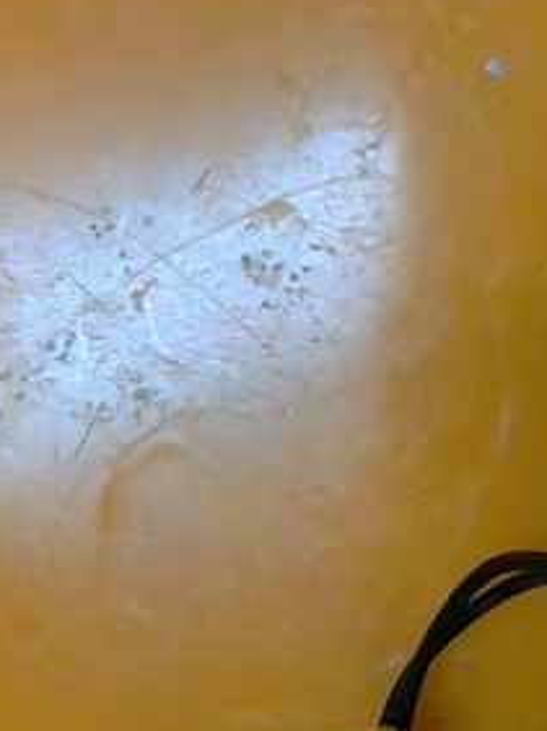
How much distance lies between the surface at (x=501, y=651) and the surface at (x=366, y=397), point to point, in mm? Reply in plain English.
The real-world distance between the surface at (x=501, y=651) and the surface at (x=366, y=397) is approximately 29 mm.
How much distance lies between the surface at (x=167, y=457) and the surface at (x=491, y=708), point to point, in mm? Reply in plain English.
The real-world distance between the surface at (x=167, y=457) and the surface at (x=491, y=708) is approximately 42 mm.
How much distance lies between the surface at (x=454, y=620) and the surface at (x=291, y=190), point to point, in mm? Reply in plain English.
The real-world distance between the surface at (x=454, y=620) and the surface at (x=291, y=190) is approximately 46 mm.
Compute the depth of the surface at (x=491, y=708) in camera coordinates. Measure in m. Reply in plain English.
Seen from the camera, the surface at (x=491, y=708) lies at a depth of 0.100 m.
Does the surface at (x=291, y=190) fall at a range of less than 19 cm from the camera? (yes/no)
yes
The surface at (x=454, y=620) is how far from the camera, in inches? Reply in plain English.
The camera is separated from the surface at (x=454, y=620) by 3.9 in.
